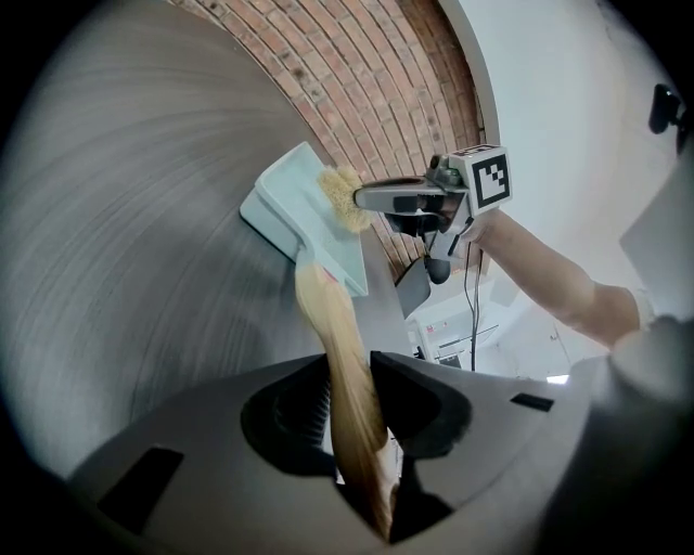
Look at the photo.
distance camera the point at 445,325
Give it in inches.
Around 61.4 in.
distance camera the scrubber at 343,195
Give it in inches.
Around 7.6 in.
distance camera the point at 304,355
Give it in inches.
Around 4.7 in.
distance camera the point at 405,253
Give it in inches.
Around 40.1 in.
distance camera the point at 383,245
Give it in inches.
Around 37.5 in.
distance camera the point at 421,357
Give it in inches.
Around 45.4 in.
